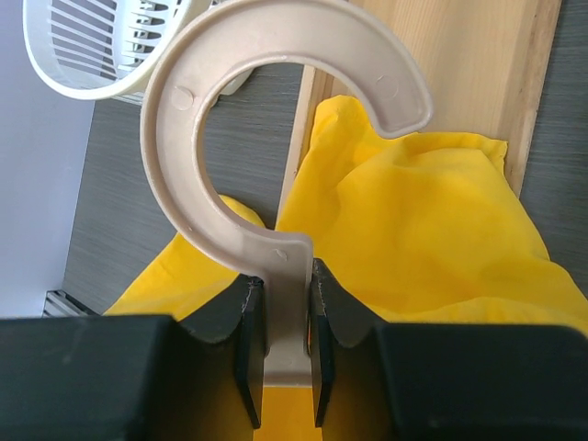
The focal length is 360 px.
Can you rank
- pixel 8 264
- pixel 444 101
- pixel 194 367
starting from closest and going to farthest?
pixel 194 367 → pixel 444 101 → pixel 8 264

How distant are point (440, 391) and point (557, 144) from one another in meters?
0.385

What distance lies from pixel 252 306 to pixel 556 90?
375 mm

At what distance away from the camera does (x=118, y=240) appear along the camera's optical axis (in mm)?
664

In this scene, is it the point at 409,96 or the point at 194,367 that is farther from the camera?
the point at 409,96

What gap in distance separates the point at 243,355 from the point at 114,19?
764 mm

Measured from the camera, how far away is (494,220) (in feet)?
0.901

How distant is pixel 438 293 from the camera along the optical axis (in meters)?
0.316

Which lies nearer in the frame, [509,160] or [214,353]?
[214,353]

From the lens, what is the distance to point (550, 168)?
33.0 cm

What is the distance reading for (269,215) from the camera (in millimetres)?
491

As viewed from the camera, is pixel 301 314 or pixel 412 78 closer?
pixel 412 78

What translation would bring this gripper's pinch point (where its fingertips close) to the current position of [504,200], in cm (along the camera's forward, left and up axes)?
(12.5, -16.4, 3.3)

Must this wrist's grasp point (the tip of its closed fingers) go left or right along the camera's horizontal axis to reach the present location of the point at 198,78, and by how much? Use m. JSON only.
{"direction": "left", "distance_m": 0.024}

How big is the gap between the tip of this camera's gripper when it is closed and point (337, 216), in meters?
0.268

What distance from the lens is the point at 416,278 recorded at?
0.338 metres

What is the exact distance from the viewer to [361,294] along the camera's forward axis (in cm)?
38.4

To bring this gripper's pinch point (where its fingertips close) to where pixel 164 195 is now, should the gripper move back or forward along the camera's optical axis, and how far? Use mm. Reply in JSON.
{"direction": "back", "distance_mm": 45}

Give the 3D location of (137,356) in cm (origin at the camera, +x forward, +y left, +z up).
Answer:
(3.7, 1.7, -1.4)

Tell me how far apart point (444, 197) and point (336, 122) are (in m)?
0.149

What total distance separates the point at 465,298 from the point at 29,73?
0.793 m

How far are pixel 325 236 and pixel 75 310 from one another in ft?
1.969

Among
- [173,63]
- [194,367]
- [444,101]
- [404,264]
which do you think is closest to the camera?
[194,367]

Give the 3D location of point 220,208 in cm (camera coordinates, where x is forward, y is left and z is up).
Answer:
(10.8, 2.2, 0.4)

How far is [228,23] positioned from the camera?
0.091 m

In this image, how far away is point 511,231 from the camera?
267 millimetres

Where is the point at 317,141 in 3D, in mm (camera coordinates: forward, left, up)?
(395, -24, 86)
